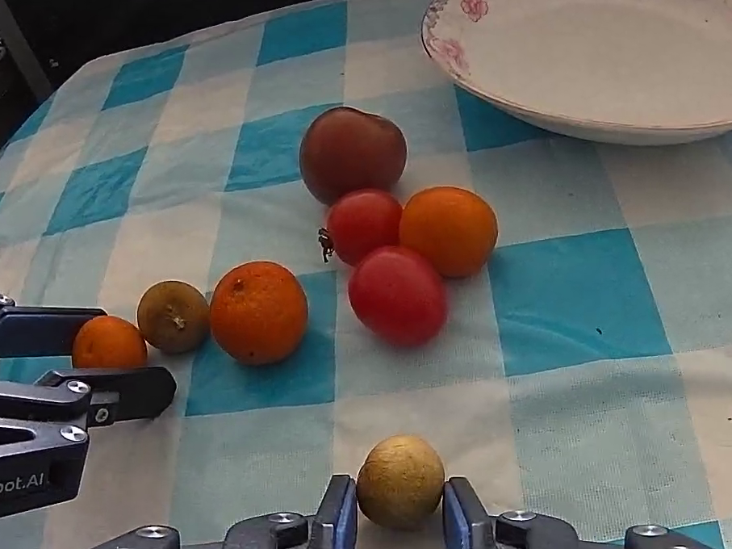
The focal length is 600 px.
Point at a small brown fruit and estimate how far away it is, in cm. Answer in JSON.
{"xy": [400, 478], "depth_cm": 14.9}
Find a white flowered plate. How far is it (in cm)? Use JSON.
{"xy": [602, 44], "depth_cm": 26.2}
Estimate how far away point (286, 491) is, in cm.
18.0
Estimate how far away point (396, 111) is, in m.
0.272
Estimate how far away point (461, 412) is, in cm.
18.3
